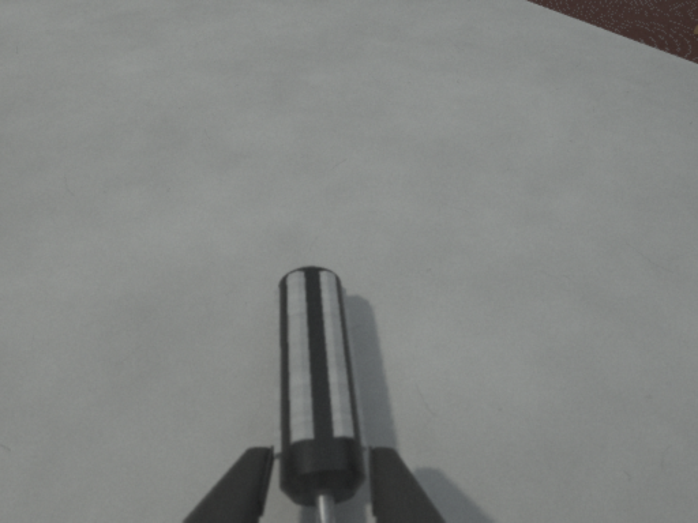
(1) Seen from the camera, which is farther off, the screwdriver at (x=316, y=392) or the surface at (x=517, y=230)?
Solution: surface at (x=517, y=230)
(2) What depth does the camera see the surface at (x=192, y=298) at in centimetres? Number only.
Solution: 15
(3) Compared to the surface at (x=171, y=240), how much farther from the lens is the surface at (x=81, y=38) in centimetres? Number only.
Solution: 13
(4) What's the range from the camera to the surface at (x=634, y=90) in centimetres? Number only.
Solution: 24
